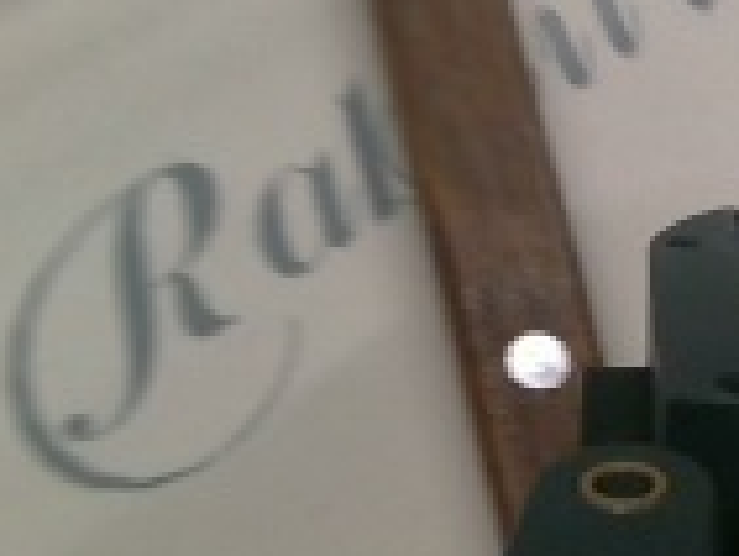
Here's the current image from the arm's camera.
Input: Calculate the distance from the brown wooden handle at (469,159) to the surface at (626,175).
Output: ~0.8in.
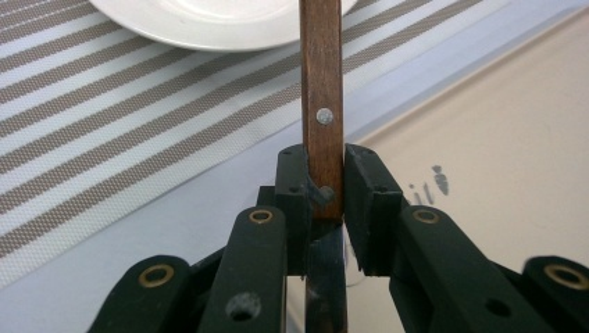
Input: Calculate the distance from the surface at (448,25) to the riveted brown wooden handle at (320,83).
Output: ~8.4in.
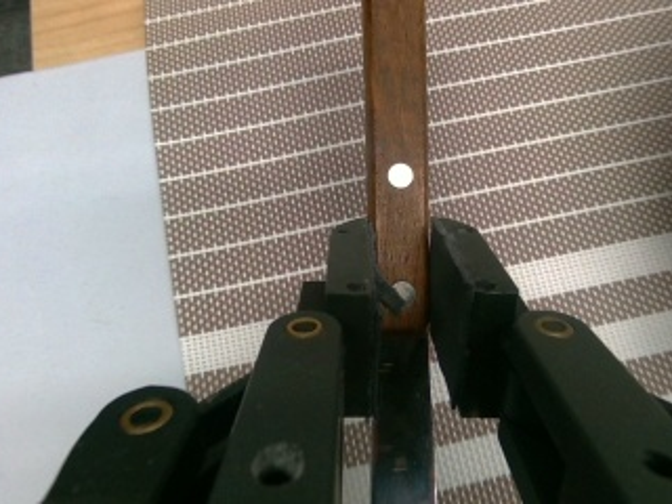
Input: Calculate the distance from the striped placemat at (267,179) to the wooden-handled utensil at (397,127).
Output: ~2.5in.
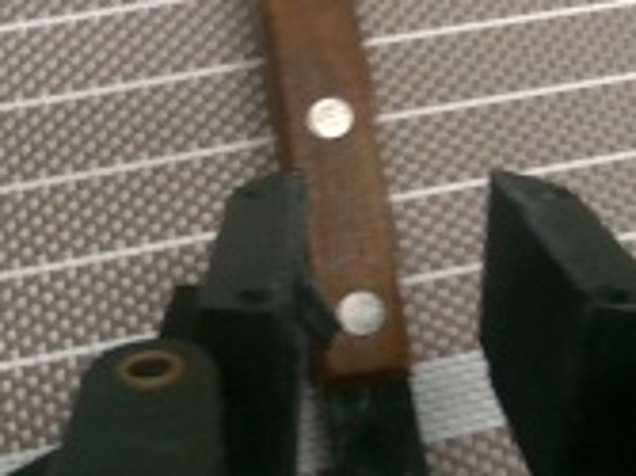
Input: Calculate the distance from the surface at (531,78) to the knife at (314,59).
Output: ~1.5in.
